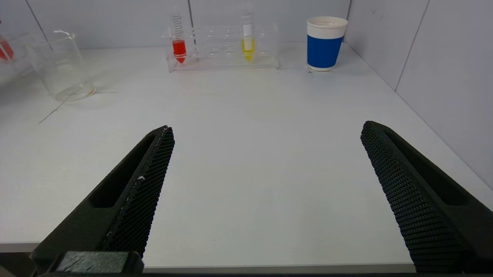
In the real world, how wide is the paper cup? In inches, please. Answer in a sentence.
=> I'd put it at 2.5 inches.
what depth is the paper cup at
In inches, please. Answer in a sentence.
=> I'd say 17.9 inches.
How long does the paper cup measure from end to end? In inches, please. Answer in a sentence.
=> It measures roughly 4.3 inches.
